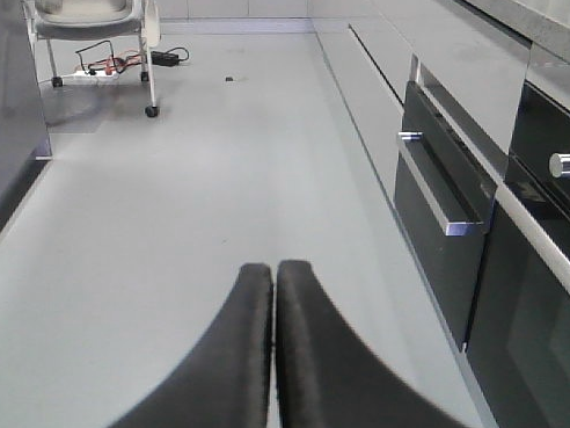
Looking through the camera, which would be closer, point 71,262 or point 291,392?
point 291,392

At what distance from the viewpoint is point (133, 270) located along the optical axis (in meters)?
1.601

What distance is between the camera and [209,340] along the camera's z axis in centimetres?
8.9

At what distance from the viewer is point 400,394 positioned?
0.076 m

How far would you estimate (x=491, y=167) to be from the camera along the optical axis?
975 mm

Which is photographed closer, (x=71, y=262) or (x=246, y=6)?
(x=71, y=262)

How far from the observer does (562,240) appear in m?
0.757

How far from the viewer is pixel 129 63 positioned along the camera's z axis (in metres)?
3.150

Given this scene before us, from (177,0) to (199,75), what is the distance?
1.036 metres

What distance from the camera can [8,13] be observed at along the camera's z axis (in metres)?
1.791

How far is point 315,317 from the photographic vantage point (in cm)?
9.5

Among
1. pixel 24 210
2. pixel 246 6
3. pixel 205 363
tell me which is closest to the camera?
pixel 205 363

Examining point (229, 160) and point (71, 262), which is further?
point (229, 160)

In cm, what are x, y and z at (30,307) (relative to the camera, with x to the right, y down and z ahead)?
(-64.3, 23.6, 146.9)

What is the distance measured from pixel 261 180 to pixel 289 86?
1.010 meters

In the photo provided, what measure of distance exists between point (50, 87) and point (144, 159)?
1.025m

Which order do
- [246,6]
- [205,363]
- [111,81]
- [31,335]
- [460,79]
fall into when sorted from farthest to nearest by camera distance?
[246,6] → [111,81] → [31,335] → [460,79] → [205,363]

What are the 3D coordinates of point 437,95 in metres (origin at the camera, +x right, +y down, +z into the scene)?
(0.345, -0.268, 1.291)

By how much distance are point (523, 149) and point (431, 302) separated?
0.712 metres

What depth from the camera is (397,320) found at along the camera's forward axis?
144.9 centimetres

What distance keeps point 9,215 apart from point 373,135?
1.233 meters

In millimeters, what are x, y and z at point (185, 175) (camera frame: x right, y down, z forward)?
(-360, -138, 2068)

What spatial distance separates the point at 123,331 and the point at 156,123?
4.201ft
